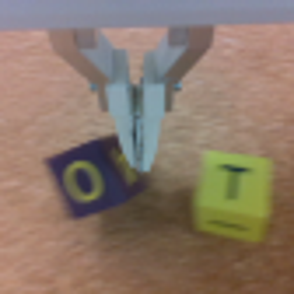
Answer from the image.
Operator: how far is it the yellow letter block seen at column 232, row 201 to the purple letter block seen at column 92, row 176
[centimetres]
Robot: approximately 7.0 centimeters
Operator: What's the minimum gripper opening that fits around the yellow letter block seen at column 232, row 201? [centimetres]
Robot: approximately 3.2 centimeters
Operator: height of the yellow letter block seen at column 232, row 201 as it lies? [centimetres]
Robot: approximately 3.6 centimeters
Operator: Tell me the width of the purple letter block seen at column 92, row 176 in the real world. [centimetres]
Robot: approximately 3.3 centimeters
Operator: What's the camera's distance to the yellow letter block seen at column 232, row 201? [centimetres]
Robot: approximately 18.2 centimeters
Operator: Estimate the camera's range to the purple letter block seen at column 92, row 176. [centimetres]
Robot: approximately 18.0 centimeters
